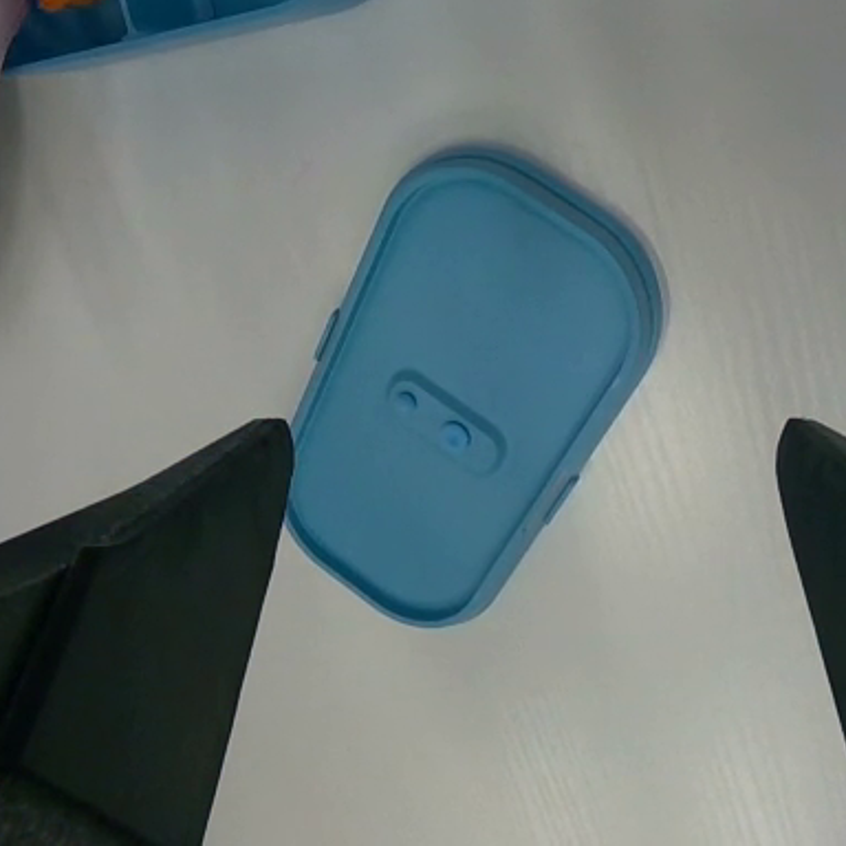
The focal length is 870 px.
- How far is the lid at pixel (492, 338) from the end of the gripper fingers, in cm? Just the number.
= 13.6
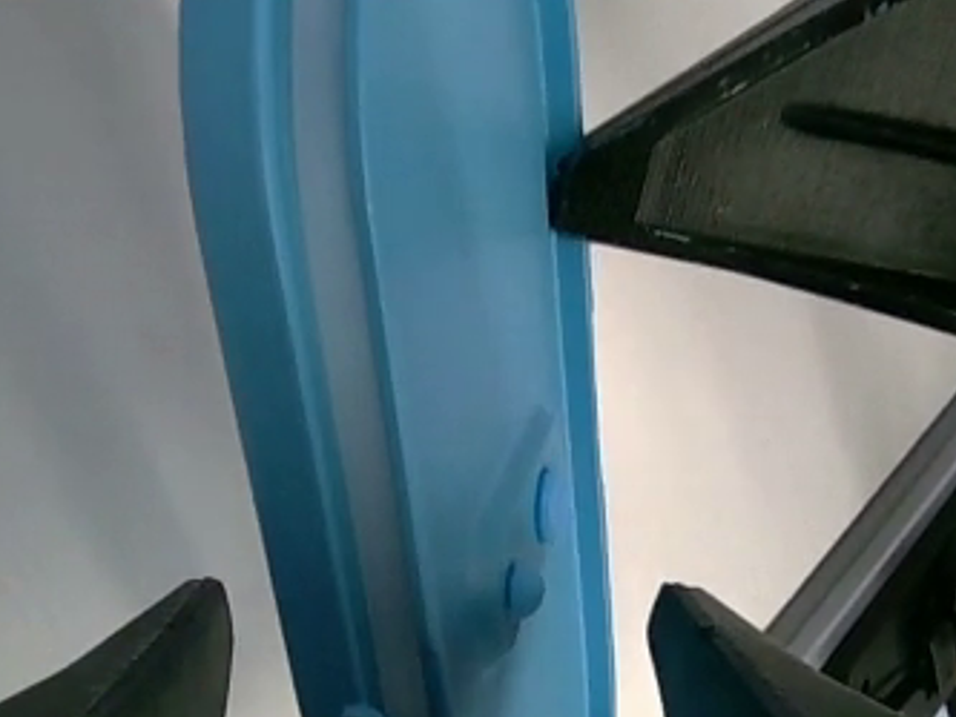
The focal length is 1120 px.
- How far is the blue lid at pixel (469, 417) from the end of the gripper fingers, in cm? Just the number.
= 2.8
